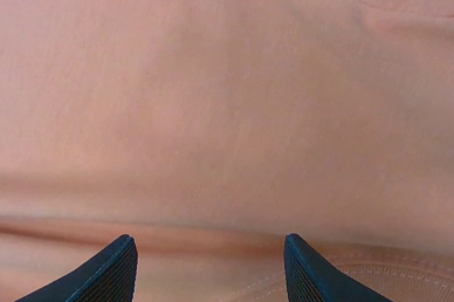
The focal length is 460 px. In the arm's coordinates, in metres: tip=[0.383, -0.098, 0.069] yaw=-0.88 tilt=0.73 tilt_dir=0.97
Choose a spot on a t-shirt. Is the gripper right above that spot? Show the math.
T-shirt: at (205, 80)
Going straight down, the gripper lands at: (241, 210)
Error right in the image: about -0.015 m
Error up in the image: about 0.055 m
Image right, in the arm's axes = (cos(yaw), sin(yaw)) = (cos(-0.88), sin(-0.88)) = (0.637, -0.771)
Image up, in the arm's axes = (-sin(yaw), cos(yaw)) = (0.771, 0.637)
Move = error right * image right + error up * image up = -0.015 * (0.637, -0.771) + 0.055 * (0.771, 0.637) = (0.033, 0.047) m
New position = tip + move = (0.383, -0.098) + (0.033, 0.047) = (0.416, -0.051) m
Length of the move = sqrt(0.033^2 + 0.047^2) = 0.057 m
Lined up (within 0.02 m)? 0.057 >= 0.02, so no
